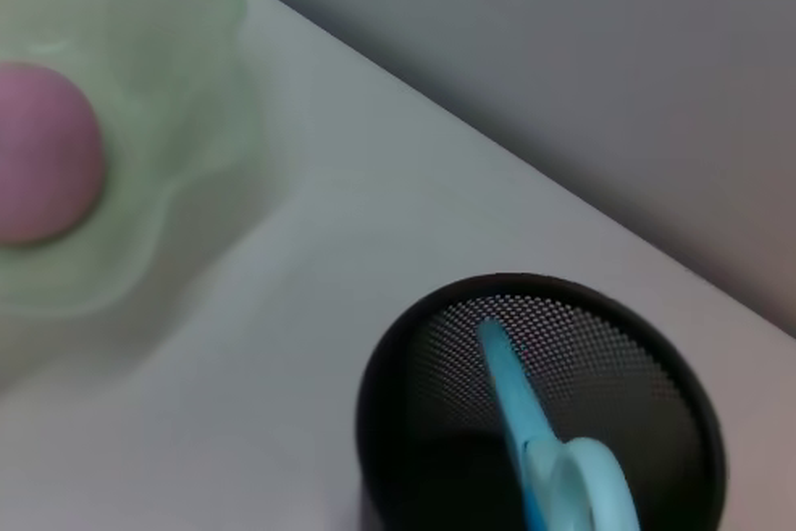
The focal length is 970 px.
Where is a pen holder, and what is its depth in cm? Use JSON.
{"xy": [662, 376], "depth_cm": 24.0}
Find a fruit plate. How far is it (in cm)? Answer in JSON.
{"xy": [178, 23], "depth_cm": 39.6}
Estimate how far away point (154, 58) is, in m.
0.410
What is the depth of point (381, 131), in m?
0.405
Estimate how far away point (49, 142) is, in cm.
34.9
